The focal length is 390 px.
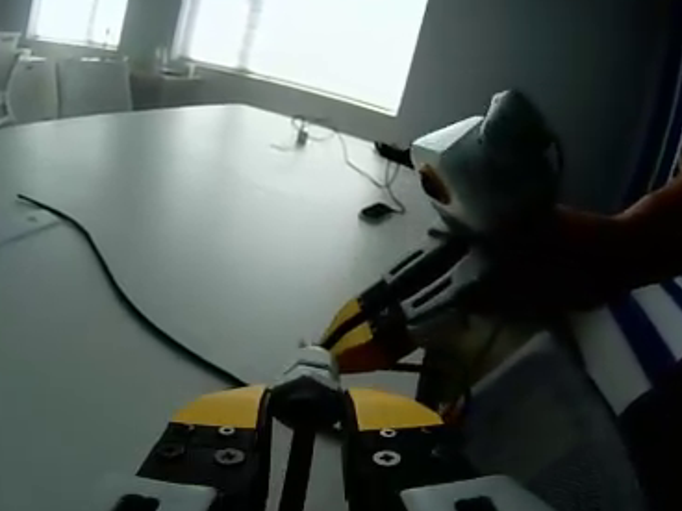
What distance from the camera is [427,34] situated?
197.9 centimetres

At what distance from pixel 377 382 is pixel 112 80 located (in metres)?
1.926

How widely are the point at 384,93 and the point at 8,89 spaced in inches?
103.07

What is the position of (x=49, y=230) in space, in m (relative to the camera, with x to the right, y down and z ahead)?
(-0.443, -0.026, 0.477)

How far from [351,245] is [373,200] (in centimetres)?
34.3

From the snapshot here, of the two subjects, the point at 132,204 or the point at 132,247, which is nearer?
the point at 132,247

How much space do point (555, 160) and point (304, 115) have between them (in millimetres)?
2394

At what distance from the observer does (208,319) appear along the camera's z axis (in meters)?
0.447

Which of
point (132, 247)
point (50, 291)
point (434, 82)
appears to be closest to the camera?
point (50, 291)

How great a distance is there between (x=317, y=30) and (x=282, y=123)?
0.933 m

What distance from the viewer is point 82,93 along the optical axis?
1.424 m

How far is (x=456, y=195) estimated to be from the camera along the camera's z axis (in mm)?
206

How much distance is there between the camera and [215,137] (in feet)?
4.064

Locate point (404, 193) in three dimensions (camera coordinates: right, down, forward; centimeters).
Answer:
(20.5, -19.4, 122.4)

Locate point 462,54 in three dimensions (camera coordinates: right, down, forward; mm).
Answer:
(723, -1126, 1961)

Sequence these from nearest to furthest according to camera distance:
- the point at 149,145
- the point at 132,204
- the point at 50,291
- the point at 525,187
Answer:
the point at 525,187 → the point at 50,291 → the point at 132,204 → the point at 149,145

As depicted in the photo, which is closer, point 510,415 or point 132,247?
point 510,415

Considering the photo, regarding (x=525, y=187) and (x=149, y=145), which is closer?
(x=525, y=187)

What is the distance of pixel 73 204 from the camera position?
567 mm

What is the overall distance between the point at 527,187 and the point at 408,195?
1050 millimetres

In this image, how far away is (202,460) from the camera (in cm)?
7.1

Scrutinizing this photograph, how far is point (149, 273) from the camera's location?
1.595ft

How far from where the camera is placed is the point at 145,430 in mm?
286
